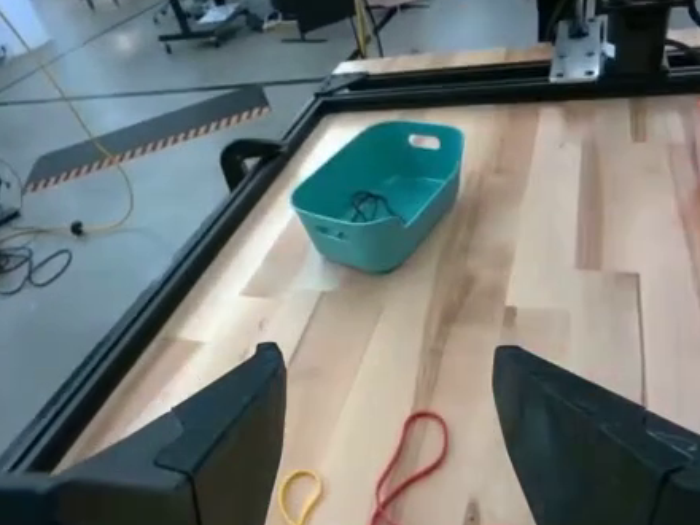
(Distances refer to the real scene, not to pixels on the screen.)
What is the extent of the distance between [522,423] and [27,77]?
5.852 m

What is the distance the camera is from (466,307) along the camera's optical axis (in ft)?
1.237

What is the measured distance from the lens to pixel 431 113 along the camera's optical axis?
623mm

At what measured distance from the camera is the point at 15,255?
92.50 inches

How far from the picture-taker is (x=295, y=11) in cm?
353.9

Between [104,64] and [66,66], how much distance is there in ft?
1.730

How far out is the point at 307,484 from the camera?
11.73 inches

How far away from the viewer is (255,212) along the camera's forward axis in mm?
539

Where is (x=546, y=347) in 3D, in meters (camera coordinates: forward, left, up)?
(0.335, -0.128, -0.056)

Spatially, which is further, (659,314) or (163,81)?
(163,81)

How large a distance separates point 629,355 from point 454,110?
0.382 meters

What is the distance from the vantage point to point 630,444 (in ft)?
0.211

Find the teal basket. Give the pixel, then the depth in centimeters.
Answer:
[374,199], 49.9 centimeters

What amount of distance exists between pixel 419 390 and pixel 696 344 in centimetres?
17.1

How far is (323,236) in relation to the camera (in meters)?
0.418

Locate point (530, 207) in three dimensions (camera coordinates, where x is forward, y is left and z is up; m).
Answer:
(0.448, -0.156, 0.047)

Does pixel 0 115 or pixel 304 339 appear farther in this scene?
pixel 0 115

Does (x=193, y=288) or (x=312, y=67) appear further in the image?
(x=312, y=67)

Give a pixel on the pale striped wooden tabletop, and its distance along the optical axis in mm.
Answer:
[595, 258], 385 mm
